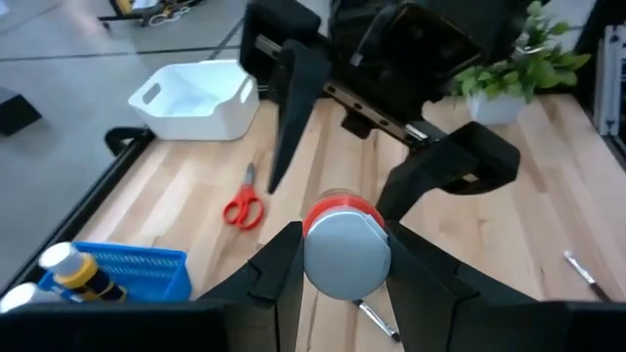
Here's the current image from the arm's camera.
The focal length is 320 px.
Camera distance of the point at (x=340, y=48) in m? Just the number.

0.182

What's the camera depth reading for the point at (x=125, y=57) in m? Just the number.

3.193

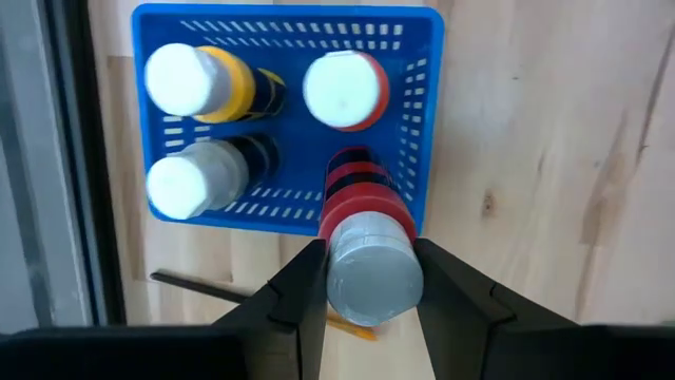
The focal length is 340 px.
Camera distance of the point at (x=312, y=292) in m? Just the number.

0.071

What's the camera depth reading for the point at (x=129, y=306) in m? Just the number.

0.284

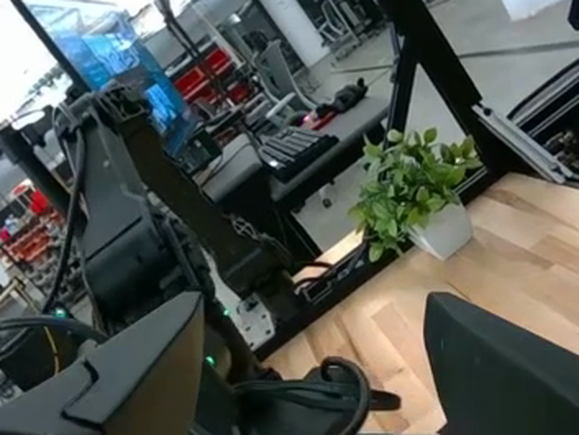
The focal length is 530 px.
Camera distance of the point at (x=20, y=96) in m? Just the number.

4.391

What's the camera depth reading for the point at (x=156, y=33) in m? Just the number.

4.527

